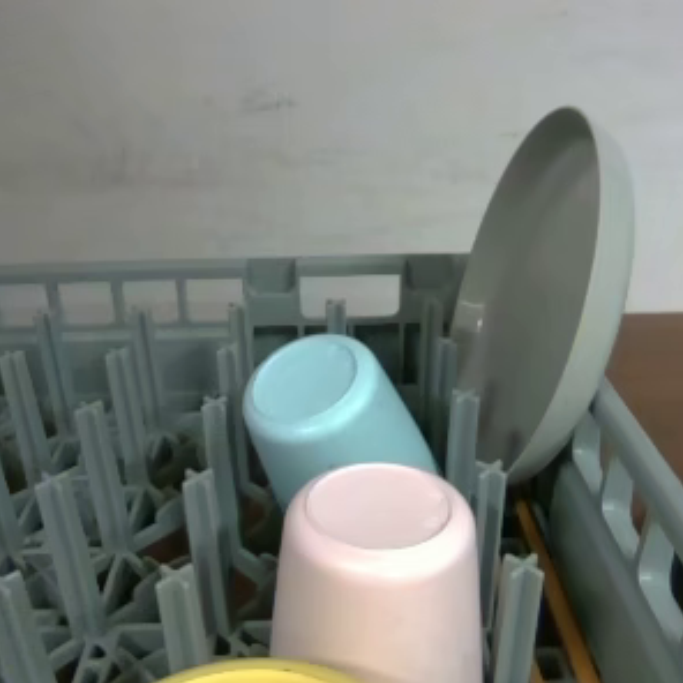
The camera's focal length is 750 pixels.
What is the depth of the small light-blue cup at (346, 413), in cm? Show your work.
Real span ~ 5.8 cm
Endpoints: (259, 449), (396, 394)
Span in the image = sqrt((396 - 259)**2 + (449 - 394)**2) = 148 px
Distance from the camera = focal length * real span / span in the image = 750 * 5.8 / 148 = 29.4 cm
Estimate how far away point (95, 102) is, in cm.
54.2
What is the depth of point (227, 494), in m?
0.340
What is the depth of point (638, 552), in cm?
26.7
